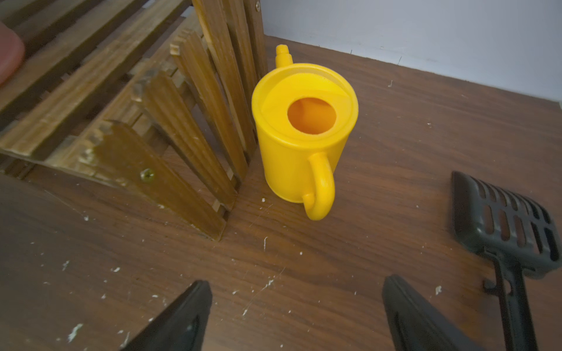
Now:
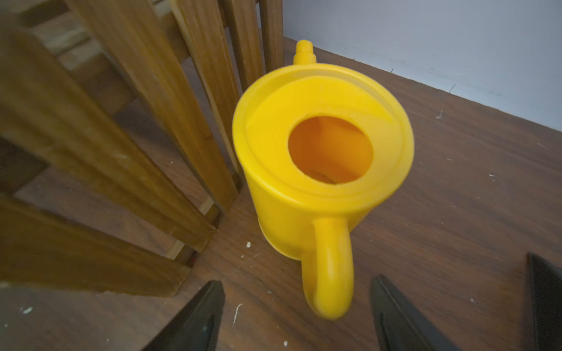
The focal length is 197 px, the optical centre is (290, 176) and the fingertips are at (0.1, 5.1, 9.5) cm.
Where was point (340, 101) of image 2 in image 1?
[314, 87]
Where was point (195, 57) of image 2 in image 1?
[220, 72]
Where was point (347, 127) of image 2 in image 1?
[319, 103]
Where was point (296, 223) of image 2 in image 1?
[298, 162]
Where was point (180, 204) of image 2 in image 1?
[219, 171]
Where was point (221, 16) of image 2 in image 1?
[231, 43]
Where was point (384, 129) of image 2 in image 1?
[340, 100]
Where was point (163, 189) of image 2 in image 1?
[212, 160]
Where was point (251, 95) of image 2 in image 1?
[259, 91]
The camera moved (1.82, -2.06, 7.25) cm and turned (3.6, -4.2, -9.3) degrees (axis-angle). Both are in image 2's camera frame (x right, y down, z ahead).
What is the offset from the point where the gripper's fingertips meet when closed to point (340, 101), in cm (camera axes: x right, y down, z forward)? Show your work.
Same point in image 1: (314, 87)
Lens distortion: small
Without the rotation = (314, 87) rotated by (-3.6, 4.2, 9.3) degrees = (341, 106)
Parallax in y = 106 - 101 = 5 px, too small to triangulate
Estimated depth: about 10.9 cm
Right of the camera: about 2.8 cm
Down from the camera: about -3.9 cm
Offset = (right, down, depth) - fingertips = (2.8, -3.9, 10.9) - (0.1, 5.1, 9.5) = (2.7, -9.0, 1.4) cm
Would closing now pinch that exact spot? no
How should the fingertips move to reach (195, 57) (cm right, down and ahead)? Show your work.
Same point in image 1: (220, 72)
Lens distortion: small
Without the rotation = (220, 72) rotated by (-3.6, 4.2, 9.3) degrees = (253, 81)
Parallax in x = 253 - 195 = 58 px
Pixels from centre = 253 - 290 = -37 px
Depth = (focal length * move right - pixels from centre * move ahead) / parallax = (197 * 1.82 - (-37) * 7.25) / 58 = (358.54 - (-268.25)) / 58 = 626.79 / 58 = 10.8 cm
Right of the camera: about -5.3 cm
Down from the camera: about -6.2 cm
Offset = (right, down, depth) - fingertips = (-5.3, -6.2, 10.8) - (0.1, 5.1, 9.5) = (-5.4, -11.3, 1.3) cm
Would closing now pinch that exact spot? no
